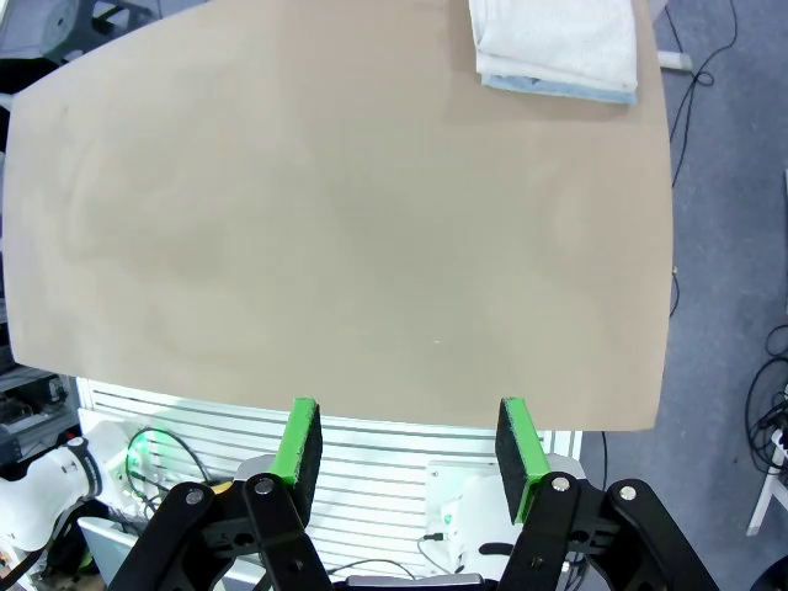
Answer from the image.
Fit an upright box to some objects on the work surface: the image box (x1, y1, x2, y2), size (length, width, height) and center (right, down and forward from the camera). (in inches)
light blue folded cloth: [481, 74, 637, 105]; [7.0, 0.7, 0.8]; [7.3, -9.1, 17.3] in

